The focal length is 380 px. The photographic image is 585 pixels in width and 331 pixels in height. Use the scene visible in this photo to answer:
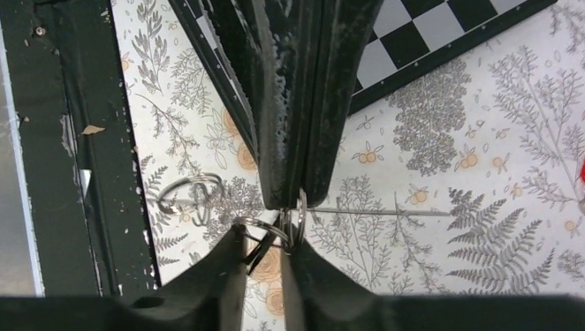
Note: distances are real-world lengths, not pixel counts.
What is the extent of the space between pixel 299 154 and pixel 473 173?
1.092 feet

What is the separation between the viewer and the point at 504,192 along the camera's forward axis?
378mm

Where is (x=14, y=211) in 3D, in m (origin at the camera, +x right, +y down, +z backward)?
(-0.294, 0.048, -0.378)

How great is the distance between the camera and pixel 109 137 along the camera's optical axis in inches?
15.21

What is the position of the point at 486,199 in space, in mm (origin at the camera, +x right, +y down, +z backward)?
(185, 33, -378)

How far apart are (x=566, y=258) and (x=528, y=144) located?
11.3cm

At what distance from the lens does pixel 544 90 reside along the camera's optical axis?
0.387m

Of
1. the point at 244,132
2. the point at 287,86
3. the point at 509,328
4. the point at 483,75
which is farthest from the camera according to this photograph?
the point at 483,75

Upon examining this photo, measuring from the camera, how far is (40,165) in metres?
0.383

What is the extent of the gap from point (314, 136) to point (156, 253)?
33.0cm

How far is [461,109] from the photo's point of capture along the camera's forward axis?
15.21 inches

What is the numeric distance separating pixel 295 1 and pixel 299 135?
0.097ft

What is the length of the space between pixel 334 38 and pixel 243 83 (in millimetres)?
40

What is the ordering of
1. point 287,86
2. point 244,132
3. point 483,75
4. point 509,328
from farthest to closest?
point 483,75 → point 244,132 → point 287,86 → point 509,328

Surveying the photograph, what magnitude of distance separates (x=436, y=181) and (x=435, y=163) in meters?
0.017

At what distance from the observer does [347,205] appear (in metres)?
0.378

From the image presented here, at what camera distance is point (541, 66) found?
390 millimetres

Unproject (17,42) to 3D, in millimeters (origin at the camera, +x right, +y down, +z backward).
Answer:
(-298, -133, -396)

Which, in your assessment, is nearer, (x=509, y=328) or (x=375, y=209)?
(x=509, y=328)

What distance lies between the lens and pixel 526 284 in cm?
36.9

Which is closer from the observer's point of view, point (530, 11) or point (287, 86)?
point (287, 86)

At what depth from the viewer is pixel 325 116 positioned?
0.300 feet

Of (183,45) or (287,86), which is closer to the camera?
(287,86)
